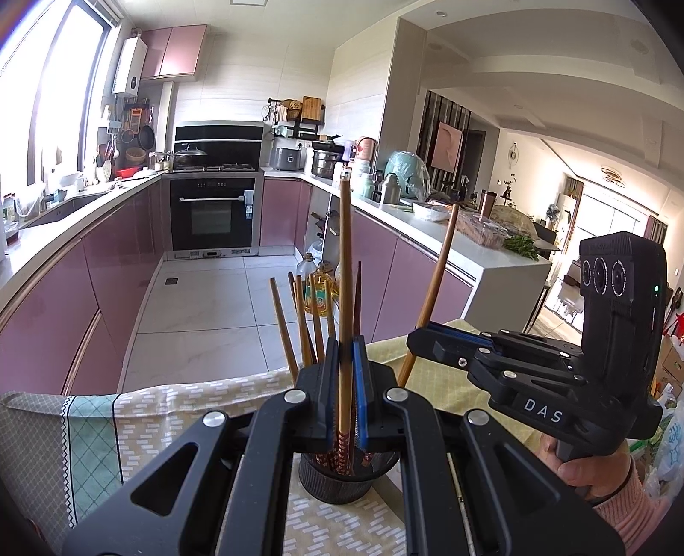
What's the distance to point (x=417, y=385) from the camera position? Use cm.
36.5 cm

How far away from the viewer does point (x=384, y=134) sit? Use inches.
63.1 in

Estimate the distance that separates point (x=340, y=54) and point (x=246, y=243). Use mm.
2193 mm

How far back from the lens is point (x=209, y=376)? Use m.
1.106 m

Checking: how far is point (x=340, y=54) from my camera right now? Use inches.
79.5 in

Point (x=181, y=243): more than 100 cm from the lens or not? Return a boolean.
True

